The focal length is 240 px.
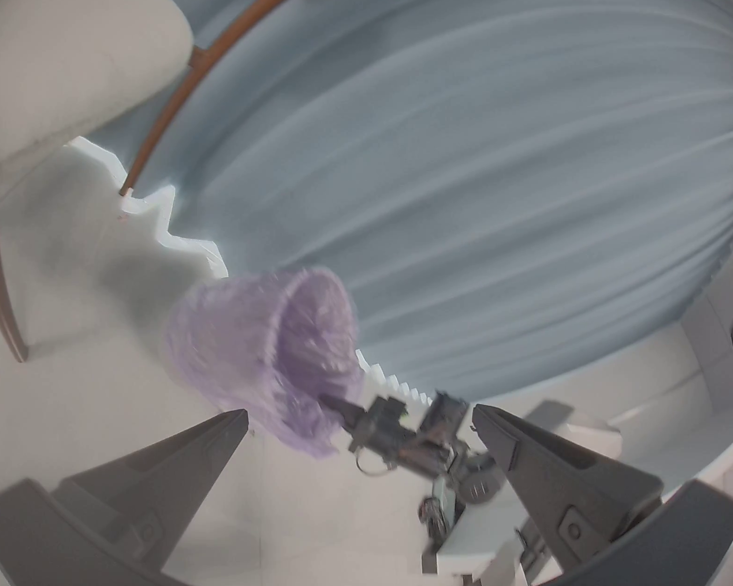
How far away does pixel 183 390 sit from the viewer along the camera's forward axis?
41.7 centimetres

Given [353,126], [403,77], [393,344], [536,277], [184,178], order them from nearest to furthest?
1. [403,77]
2. [353,126]
3. [184,178]
4. [536,277]
5. [393,344]

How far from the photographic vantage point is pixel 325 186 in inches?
18.34

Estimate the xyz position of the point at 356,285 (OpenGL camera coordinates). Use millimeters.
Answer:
(-26, 21, -644)

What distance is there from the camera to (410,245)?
1.841 feet

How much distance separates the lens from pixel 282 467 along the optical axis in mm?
555

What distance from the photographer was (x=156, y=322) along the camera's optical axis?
412 mm

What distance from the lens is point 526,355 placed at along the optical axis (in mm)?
1255

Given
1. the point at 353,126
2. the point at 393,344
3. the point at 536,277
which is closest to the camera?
the point at 353,126

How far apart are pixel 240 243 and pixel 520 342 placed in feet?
4.245

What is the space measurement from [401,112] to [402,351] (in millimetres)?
941

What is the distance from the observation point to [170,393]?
389 millimetres

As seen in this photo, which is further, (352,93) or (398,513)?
(398,513)

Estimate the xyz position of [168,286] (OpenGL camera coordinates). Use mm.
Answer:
(-464, 16, -463)

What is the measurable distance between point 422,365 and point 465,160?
3.560 ft

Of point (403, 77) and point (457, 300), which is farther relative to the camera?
point (457, 300)

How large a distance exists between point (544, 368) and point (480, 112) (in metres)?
1.870

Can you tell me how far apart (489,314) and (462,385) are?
0.953 meters

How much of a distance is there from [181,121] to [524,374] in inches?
86.20

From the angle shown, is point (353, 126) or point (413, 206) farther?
point (413, 206)

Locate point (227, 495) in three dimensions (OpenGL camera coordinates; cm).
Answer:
(-30.5, -45.6, -38.8)

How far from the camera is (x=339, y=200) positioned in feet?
1.513

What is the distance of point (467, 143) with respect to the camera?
0.370 m
